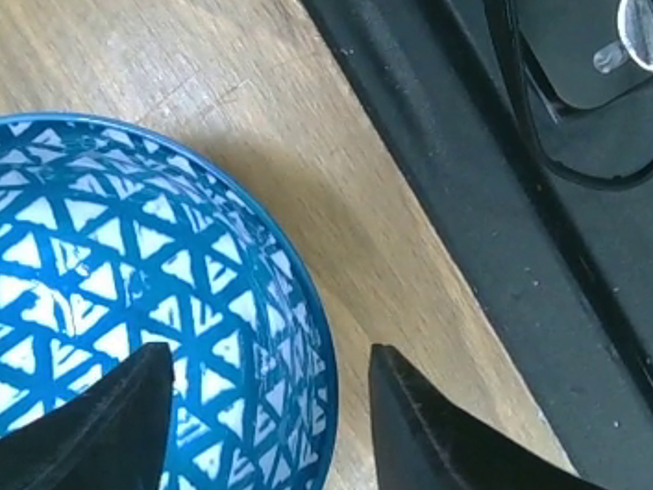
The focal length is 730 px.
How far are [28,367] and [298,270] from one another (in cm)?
7.7

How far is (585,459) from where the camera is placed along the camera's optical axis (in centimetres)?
20.9

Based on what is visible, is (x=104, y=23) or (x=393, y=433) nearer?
(x=393, y=433)

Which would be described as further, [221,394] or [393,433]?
[221,394]

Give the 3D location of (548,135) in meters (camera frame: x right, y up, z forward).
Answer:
(0.059, 0.029, 0.198)

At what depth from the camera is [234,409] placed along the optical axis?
183mm

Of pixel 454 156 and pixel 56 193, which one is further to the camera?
pixel 454 156

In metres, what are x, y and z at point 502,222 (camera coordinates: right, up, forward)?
(0.049, 0.006, 0.203)

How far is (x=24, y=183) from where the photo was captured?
0.530ft

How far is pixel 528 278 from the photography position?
0.204 m

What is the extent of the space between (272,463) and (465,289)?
0.073m

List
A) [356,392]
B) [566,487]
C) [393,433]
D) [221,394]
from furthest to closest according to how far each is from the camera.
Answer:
1. [356,392]
2. [221,394]
3. [393,433]
4. [566,487]

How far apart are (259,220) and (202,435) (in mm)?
67

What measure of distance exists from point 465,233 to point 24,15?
137mm

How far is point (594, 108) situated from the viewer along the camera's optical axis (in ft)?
0.629

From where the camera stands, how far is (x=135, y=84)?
0.201 meters

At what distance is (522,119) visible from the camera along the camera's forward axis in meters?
0.198

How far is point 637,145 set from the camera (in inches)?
7.72

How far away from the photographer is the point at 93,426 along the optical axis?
9.7 cm

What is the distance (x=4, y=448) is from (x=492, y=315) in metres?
0.145

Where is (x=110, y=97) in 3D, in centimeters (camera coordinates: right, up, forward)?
(-6.0, 4.1, 20.1)

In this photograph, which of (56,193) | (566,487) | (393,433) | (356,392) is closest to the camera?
(566,487)

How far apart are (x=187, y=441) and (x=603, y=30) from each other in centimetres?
14.8
